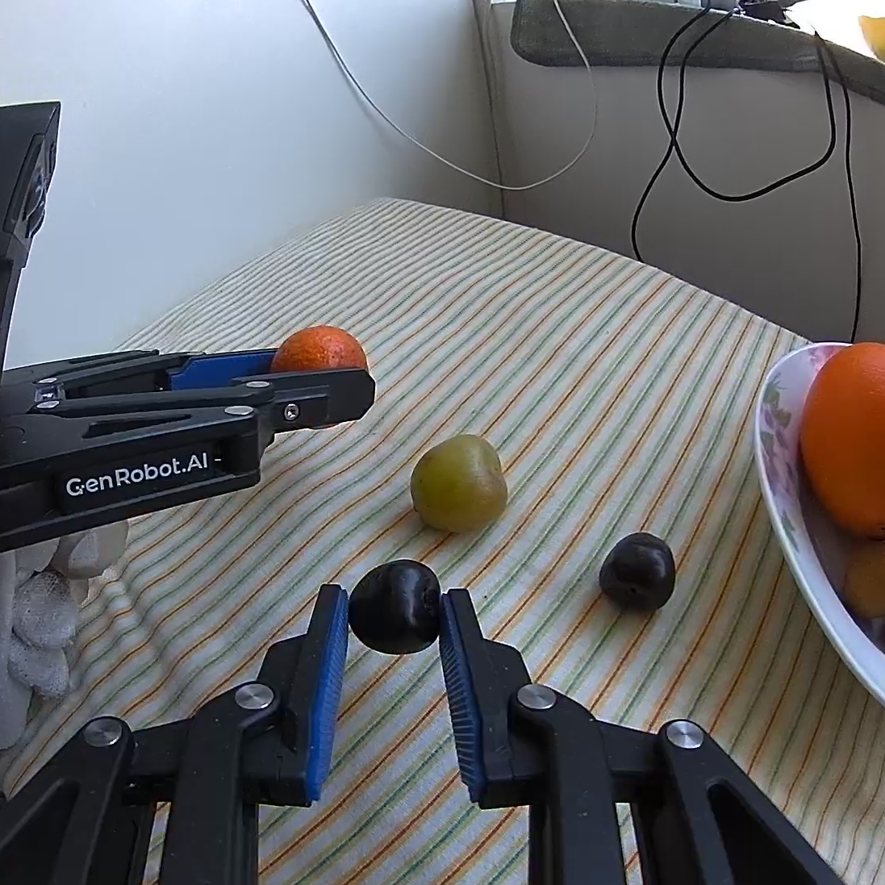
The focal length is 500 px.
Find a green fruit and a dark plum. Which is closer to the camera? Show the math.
Green fruit: at (458, 483), depth: about 16.1 cm
Dark plum: at (394, 616), depth: about 11.4 cm
Depths: 11.4 < 16.1
Closer to the camera: dark plum
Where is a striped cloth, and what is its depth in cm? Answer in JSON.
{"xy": [586, 387], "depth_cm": 20.9}
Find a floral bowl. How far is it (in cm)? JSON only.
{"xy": [779, 483], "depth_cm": 12.7}
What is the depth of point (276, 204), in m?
0.367
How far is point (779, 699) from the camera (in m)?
0.108
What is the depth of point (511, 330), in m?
0.244
